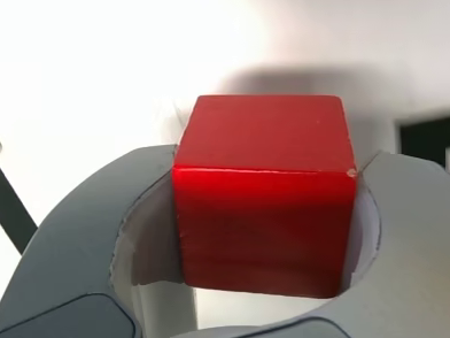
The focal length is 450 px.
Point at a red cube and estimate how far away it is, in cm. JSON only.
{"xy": [265, 173], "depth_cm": 9.4}
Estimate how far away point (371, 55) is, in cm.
15.6
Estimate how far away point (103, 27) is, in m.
0.165
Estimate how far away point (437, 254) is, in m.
0.071
